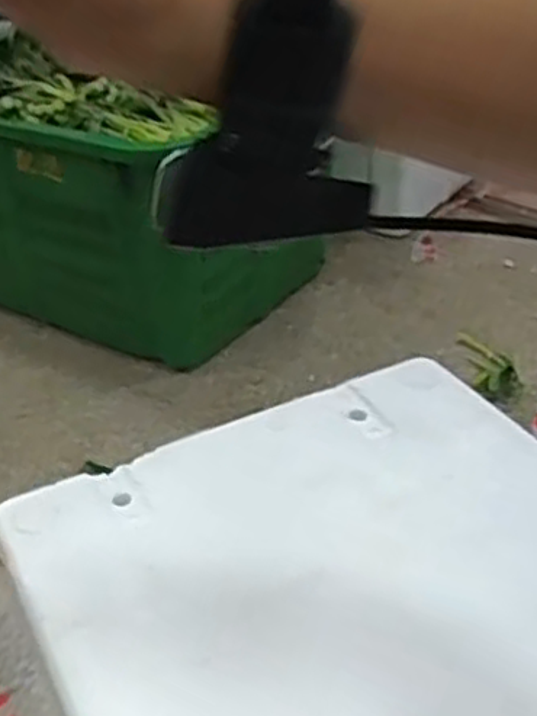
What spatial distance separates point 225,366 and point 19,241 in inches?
15.20

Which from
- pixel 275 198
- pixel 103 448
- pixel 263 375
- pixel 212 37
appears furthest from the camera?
pixel 263 375

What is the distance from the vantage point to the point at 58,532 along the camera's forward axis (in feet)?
2.214

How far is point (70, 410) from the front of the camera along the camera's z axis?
1.277 meters

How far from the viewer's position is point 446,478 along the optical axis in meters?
0.716

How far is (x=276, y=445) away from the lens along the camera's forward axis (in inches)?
29.70

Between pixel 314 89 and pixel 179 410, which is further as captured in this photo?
pixel 179 410

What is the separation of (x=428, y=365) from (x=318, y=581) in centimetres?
28.4

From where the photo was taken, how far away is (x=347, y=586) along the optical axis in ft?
2.079

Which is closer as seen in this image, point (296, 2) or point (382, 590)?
point (296, 2)

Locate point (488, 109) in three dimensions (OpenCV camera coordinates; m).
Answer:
(0.067, -0.077, 0.296)

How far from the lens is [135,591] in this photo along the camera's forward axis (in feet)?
2.038

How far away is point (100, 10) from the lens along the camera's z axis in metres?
0.263

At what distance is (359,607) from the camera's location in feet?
2.034

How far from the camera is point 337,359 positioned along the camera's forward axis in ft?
4.498

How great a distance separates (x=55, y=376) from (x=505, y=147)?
1.114 meters

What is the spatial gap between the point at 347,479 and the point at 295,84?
1.557ft

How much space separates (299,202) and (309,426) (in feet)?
1.574

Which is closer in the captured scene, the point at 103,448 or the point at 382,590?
the point at 382,590

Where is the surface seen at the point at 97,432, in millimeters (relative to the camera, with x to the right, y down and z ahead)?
(-238, 103, 1229)

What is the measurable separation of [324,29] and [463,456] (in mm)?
511

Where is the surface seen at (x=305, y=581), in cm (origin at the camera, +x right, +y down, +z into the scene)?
(2.5, 15.8, 63.6)

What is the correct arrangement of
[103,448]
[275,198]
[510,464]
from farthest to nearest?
[103,448] > [510,464] > [275,198]
